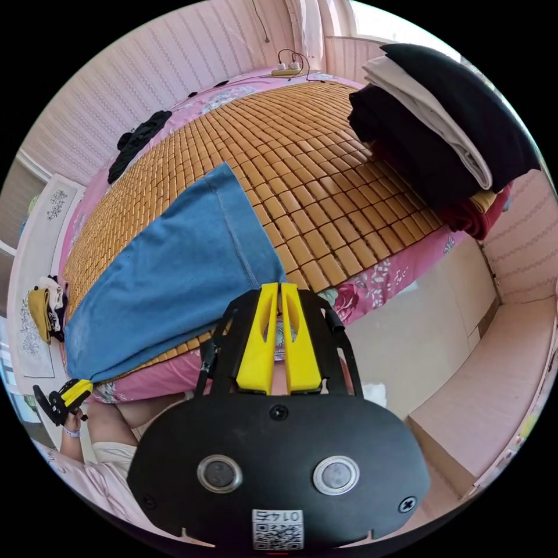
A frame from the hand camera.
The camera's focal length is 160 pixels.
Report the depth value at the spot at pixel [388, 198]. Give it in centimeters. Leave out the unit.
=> 20
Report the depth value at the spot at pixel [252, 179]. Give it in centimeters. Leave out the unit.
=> 25
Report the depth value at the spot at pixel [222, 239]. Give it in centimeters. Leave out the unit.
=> 22
